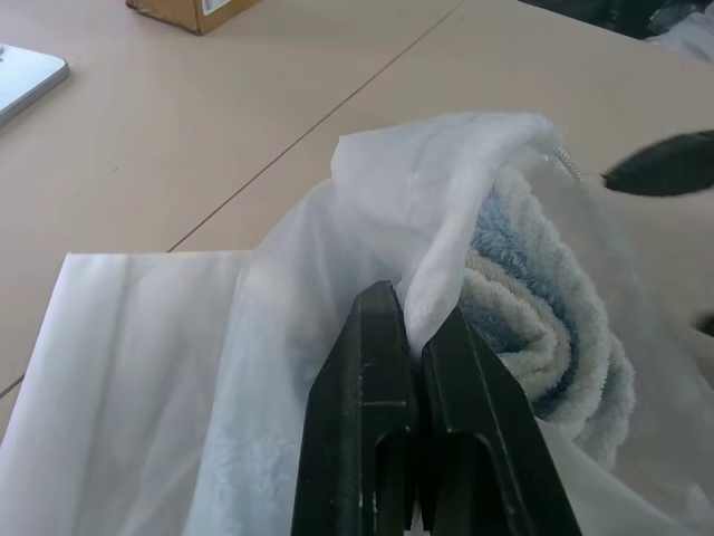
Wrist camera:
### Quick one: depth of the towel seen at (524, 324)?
About 0.086 meters.

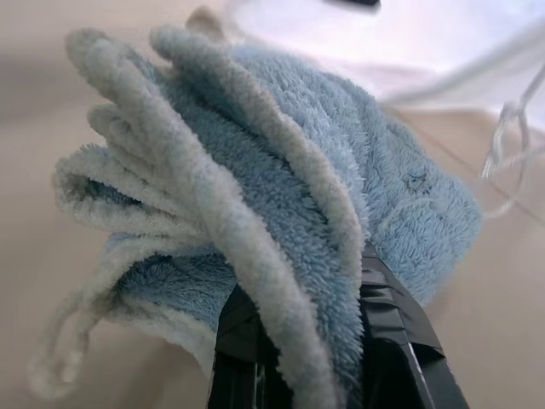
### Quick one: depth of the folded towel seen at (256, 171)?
About 0.060 meters.

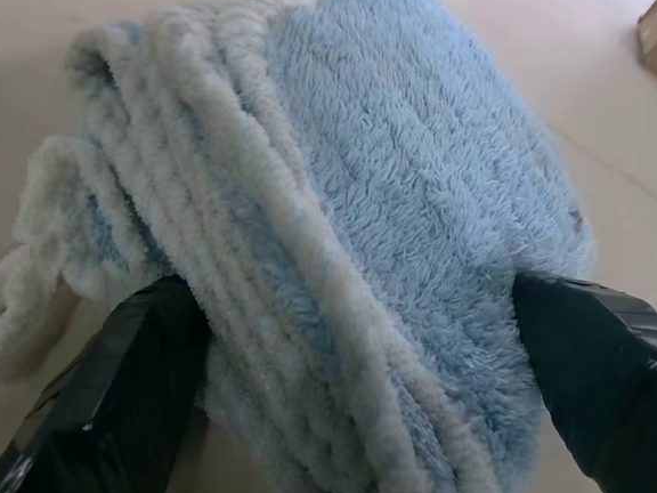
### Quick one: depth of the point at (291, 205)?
About 0.069 meters.

